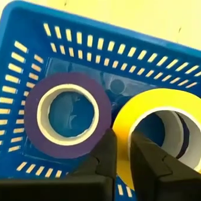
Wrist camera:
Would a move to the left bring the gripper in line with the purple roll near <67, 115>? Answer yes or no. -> Yes.
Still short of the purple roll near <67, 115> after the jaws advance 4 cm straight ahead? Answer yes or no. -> Yes.
